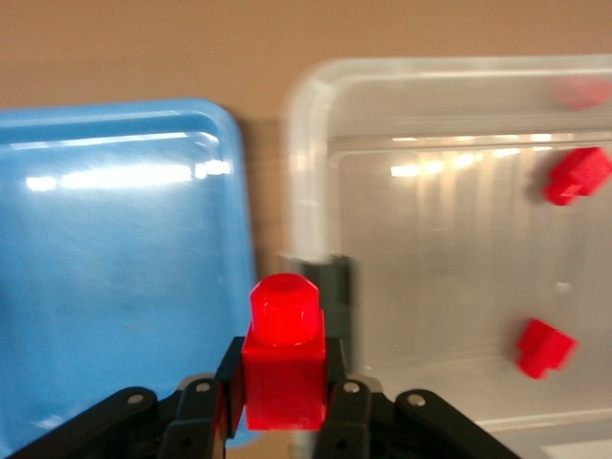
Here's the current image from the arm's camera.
Does a 6 cm opening suffice to grasp the red block at [283, 354] across its width? -> Yes.
Guess the length of the red block at [283, 354]. -> 6.0 cm.
What distance separates the red block at [283, 354] from the camera? -> 13.7 cm.
